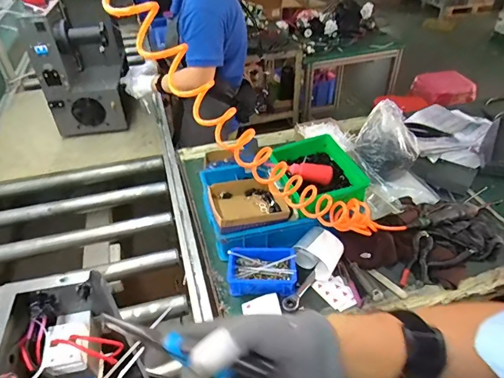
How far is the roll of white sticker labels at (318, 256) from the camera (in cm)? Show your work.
Endpoints: (299, 240), (335, 269)
True size ~ 10.7 cm
Size in pixels = sqrt((335 - 299)**2 + (269 - 240)**2) = 46 px
Focal length ~ 380 px
Depth = focal length * true size / size in pixels = 380 * 10.7 / 46 = 88.4 cm
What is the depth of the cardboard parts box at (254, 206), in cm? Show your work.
Endpoints: (215, 221), (289, 207)
True size ~ 18.5 cm
Size in pixels = sqrt((289 - 215)**2 + (221 - 207)**2) = 75 px
Depth = focal length * true size / size in pixels = 380 * 18.5 / 75 = 93.7 cm
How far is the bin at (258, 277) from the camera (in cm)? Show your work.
Endpoints: (226, 273), (297, 273)
True size ~ 15.9 cm
Size in pixels = 297 - 226 = 71 px
Depth = focal length * true size / size in pixels = 380 * 15.9 / 71 = 85.1 cm
